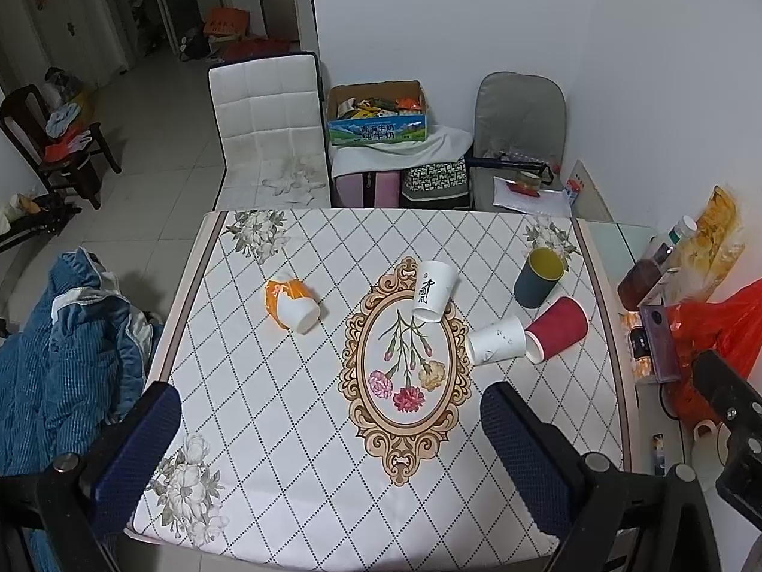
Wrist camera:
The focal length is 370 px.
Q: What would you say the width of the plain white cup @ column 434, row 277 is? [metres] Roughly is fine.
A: 0.06
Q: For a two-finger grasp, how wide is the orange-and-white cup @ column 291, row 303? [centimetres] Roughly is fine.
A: 7
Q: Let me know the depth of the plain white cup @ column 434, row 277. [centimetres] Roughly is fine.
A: 59
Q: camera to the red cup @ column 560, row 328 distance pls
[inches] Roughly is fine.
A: 20
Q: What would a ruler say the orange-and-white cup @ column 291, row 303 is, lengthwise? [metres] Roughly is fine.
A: 0.10
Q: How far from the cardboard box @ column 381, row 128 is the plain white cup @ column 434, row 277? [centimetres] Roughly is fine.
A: 73
